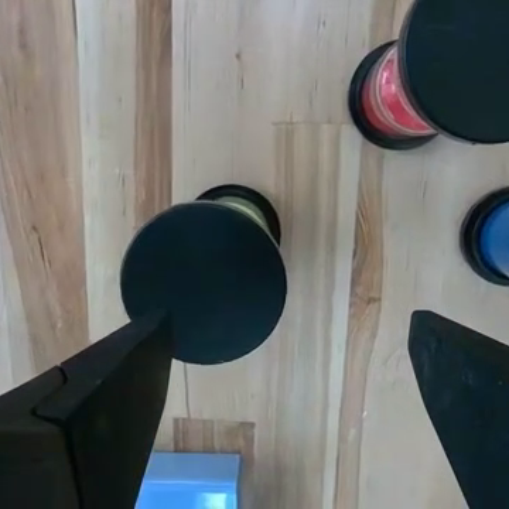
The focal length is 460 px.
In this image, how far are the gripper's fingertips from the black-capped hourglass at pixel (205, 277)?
~1.2 in
